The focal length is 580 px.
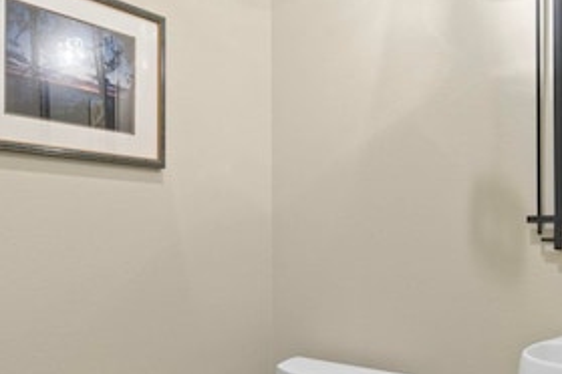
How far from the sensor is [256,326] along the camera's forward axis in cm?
205

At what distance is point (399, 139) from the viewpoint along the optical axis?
1.79m

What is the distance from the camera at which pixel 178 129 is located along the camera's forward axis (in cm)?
185

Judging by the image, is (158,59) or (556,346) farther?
(158,59)

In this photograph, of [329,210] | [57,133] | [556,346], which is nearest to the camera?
[556,346]

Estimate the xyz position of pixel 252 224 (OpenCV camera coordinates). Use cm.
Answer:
(-9, 14, 206)

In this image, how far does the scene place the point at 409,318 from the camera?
1732 mm

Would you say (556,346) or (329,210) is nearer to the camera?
(556,346)

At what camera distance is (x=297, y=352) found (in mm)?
2021

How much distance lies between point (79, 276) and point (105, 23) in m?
0.69

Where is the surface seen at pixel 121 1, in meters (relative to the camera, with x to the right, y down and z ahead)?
(-0.43, -0.51, 1.72)

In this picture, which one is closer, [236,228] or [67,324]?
[67,324]

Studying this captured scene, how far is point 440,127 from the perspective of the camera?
1.70 meters

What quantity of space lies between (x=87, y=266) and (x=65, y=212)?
6.1 inches

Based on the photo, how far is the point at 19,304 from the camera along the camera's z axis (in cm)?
147

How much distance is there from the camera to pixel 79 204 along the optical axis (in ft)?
5.25

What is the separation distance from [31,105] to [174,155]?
436 millimetres

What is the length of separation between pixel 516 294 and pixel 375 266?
0.46m

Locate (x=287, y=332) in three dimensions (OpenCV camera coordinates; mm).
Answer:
(29, 524, 2058)

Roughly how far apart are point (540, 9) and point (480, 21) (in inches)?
6.7

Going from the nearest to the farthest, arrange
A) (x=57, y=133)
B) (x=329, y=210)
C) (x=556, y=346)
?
(x=556, y=346)
(x=57, y=133)
(x=329, y=210)

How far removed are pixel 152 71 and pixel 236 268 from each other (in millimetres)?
689

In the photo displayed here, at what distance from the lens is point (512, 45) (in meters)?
1.58
